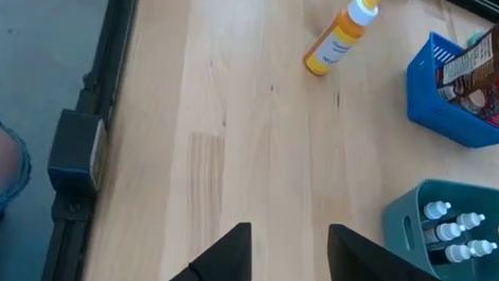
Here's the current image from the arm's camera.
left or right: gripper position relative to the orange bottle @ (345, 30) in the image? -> Left.
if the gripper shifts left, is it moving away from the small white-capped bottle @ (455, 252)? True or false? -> True.
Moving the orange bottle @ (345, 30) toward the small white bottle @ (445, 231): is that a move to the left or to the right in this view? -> Right.
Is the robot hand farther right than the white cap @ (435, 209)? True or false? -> False.
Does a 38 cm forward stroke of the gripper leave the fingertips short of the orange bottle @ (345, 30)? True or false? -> False.
